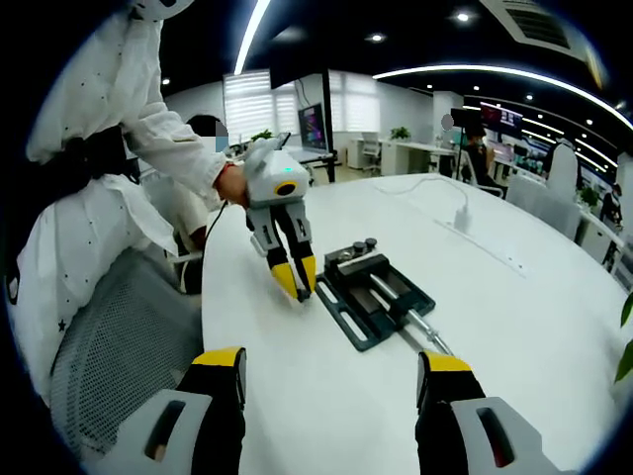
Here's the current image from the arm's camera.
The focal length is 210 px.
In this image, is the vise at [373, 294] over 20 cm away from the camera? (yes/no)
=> yes
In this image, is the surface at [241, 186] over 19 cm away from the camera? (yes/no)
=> yes
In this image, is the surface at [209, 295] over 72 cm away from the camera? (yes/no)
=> no
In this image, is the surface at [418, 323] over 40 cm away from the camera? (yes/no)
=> no
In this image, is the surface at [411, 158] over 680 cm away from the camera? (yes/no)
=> no
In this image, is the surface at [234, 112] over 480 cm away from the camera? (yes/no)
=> no
